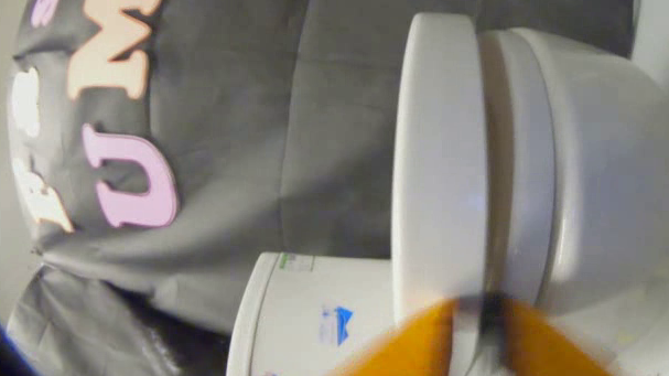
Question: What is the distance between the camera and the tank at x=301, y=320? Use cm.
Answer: 51.1 cm

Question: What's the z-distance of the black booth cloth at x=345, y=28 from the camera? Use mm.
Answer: 651 mm

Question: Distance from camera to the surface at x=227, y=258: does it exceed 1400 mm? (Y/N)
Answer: N

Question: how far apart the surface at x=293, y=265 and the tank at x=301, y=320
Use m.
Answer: 0.123 m

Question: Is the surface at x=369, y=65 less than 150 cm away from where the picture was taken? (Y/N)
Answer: Y

